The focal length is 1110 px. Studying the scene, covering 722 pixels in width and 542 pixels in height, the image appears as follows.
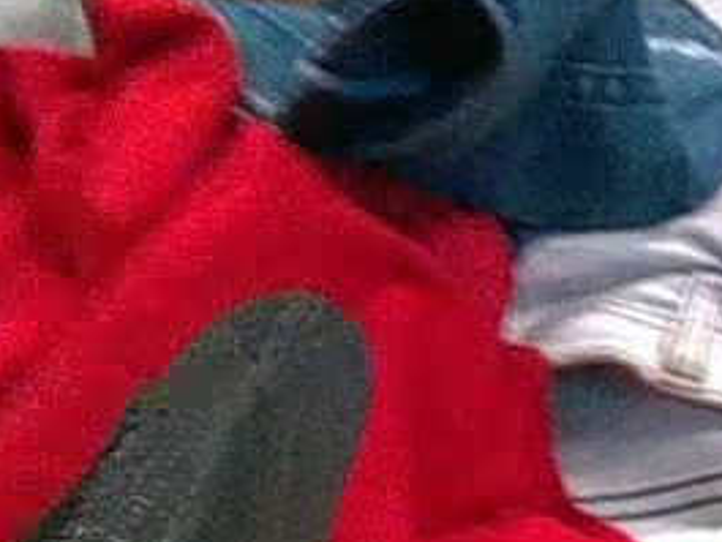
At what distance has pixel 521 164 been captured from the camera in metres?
0.30

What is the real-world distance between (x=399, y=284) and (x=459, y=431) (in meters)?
0.04

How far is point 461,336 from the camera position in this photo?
251mm

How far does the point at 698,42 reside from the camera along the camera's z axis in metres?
0.53

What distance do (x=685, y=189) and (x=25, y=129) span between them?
18.4 centimetres

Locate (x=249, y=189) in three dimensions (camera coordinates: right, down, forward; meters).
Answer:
(-0.024, -0.018, 0.255)

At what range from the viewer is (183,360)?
8.4cm

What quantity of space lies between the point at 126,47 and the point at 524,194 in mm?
113

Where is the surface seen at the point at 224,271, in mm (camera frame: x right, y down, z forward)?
(-28, 0, 246)

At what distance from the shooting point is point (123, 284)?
0.808 ft

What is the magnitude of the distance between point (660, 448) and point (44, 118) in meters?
0.18

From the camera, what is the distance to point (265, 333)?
88 mm

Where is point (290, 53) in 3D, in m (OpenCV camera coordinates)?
(-0.017, -0.056, 0.296)

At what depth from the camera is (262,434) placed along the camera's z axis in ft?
0.26

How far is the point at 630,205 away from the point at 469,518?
129mm

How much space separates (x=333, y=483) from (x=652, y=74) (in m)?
0.24

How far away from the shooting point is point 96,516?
0.225 ft

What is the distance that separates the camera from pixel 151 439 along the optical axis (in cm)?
7.5
